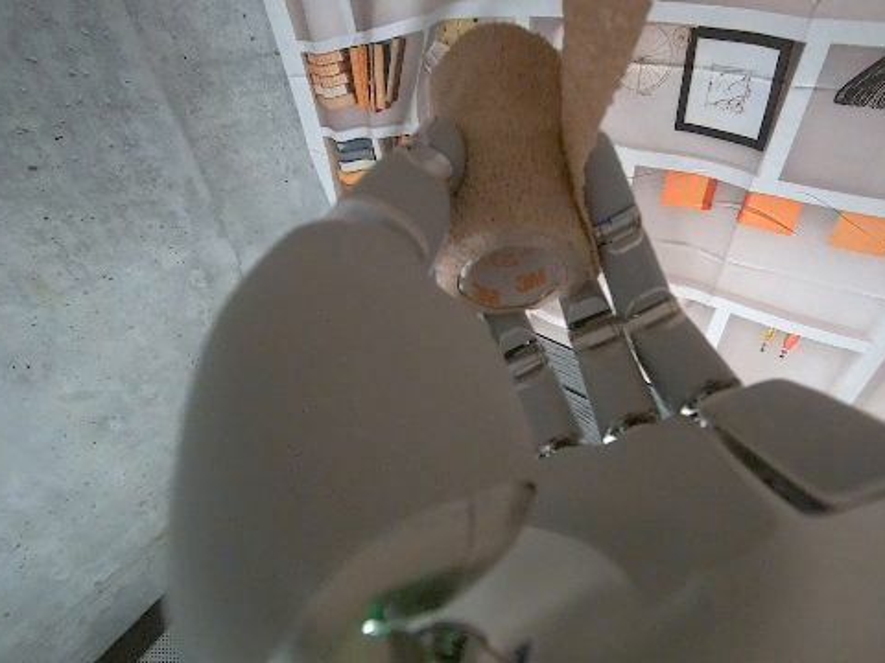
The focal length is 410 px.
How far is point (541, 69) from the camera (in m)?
0.133
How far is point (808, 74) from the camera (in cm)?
41.3
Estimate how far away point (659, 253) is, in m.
0.597
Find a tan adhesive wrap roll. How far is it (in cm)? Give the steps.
Location: (522, 94)
Edge pixels: (489, 312), (541, 37)
Size in pixels = sqrt((541 - 489)^2 + (312 - 37)^2) = 280 px
True size ≈ 8.7 cm
Distance = focal length * true size / size in pixels = 410 * 8.7 / 280 = 12.7 cm
